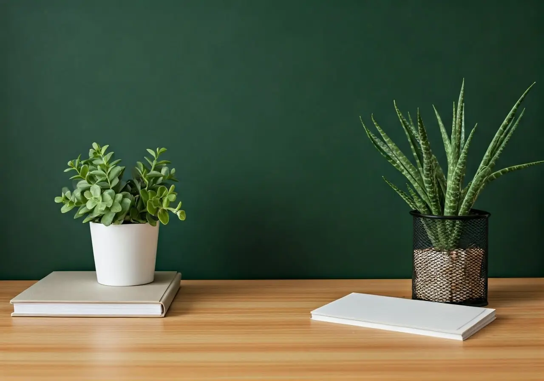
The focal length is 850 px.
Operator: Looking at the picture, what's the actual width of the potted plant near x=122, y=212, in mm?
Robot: 141 millimetres
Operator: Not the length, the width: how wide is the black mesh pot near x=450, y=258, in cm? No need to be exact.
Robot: 9 centimetres
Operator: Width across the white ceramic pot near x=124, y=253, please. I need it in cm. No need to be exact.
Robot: 8 centimetres
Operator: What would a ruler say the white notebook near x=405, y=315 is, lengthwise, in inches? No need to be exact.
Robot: 8 inches
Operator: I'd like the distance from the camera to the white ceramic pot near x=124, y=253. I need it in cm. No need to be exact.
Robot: 101 centimetres
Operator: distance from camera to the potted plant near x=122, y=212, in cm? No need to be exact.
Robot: 101 centimetres
